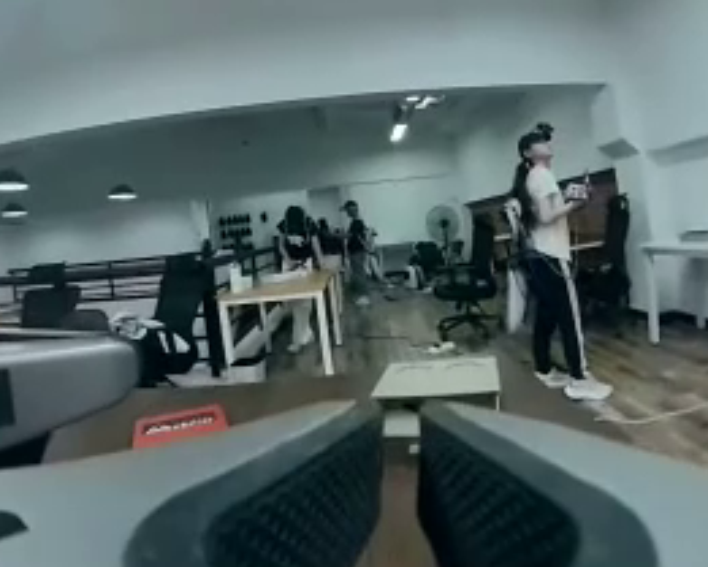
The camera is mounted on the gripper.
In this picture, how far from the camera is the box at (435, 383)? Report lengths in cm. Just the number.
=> 78
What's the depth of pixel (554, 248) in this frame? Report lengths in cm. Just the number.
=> 227
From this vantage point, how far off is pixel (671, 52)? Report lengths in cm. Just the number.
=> 214
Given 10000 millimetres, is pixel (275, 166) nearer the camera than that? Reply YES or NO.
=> YES
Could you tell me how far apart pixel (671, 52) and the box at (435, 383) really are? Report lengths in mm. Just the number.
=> 3097
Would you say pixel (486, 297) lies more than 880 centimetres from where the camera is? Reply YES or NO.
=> NO
